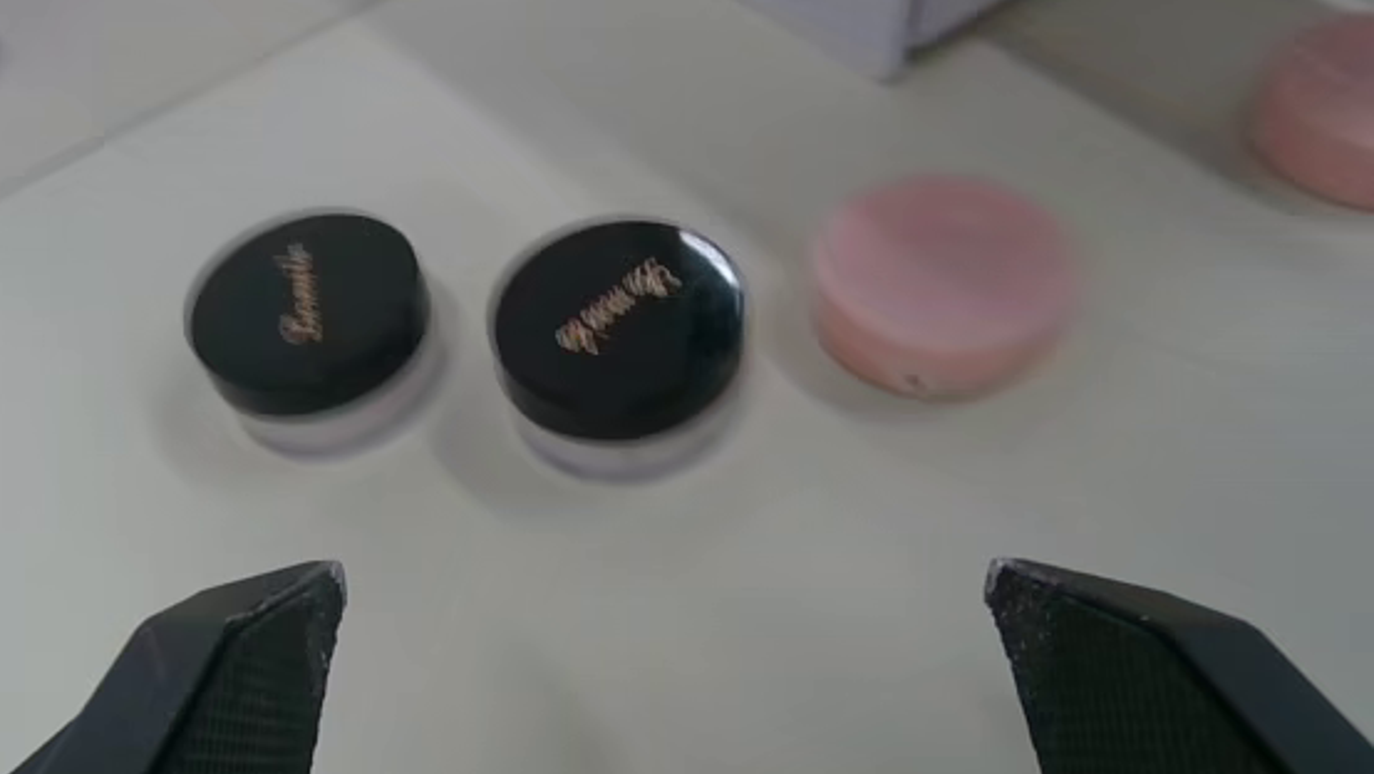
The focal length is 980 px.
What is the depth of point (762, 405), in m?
0.208
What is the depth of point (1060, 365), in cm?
20.2
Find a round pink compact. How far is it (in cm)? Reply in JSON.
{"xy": [946, 276], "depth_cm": 21.1}
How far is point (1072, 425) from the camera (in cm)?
19.3
